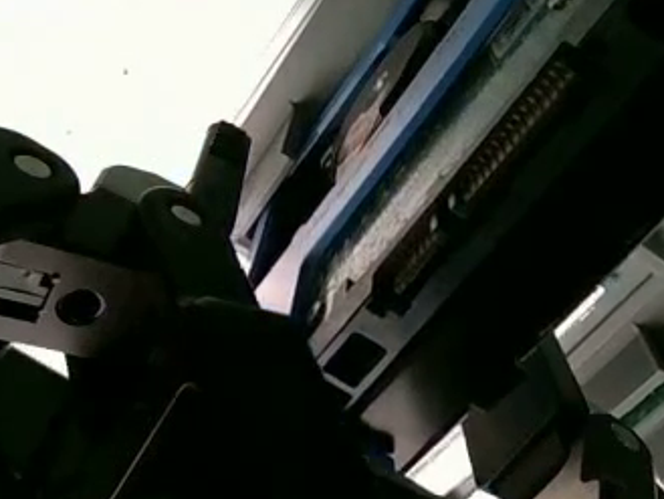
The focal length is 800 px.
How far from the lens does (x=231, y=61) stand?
250 millimetres

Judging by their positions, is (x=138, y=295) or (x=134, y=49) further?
(x=134, y=49)

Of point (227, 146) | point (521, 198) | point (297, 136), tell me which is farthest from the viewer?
point (297, 136)

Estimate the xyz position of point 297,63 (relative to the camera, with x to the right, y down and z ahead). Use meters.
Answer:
(-0.011, -0.056, 0.244)

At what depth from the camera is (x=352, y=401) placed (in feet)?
0.363

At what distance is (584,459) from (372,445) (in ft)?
0.099

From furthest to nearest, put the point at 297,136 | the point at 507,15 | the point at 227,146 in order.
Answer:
the point at 297,136
the point at 227,146
the point at 507,15

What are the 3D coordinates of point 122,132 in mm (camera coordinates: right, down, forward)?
(-69, -38, 262)

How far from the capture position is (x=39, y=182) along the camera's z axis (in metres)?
0.099

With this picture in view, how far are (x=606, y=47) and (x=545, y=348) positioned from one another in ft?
0.206

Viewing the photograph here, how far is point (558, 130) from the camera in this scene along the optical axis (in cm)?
9.3

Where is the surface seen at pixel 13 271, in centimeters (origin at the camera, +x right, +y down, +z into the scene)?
(-3.9, 0.3, 9.7)

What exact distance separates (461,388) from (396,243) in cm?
2.2

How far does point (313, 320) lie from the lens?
120 millimetres

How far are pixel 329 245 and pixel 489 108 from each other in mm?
43

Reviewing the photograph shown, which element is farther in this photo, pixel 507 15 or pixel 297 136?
pixel 297 136

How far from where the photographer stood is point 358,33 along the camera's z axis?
0.782ft

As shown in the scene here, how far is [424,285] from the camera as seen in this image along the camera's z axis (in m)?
0.103

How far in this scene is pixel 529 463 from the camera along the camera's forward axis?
0.405ft

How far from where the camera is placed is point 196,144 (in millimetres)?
263

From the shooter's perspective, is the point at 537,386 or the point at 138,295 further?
the point at 537,386

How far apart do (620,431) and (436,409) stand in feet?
0.117

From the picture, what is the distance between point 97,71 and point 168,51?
0.079ft
